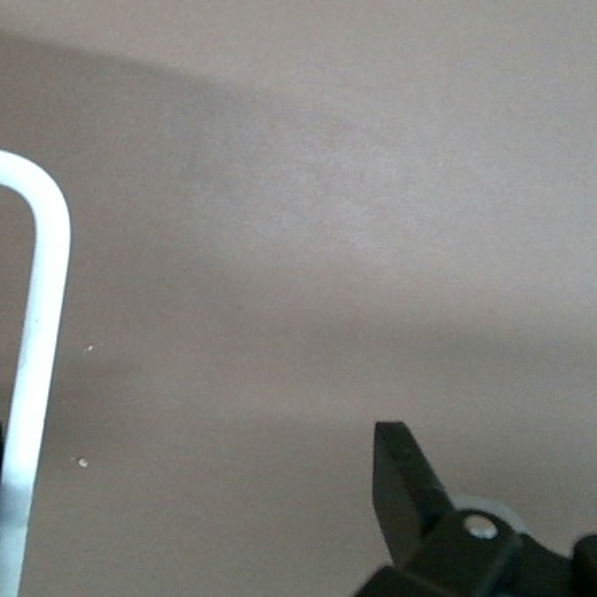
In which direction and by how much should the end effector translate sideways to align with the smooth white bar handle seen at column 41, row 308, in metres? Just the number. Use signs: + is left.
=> 0.025
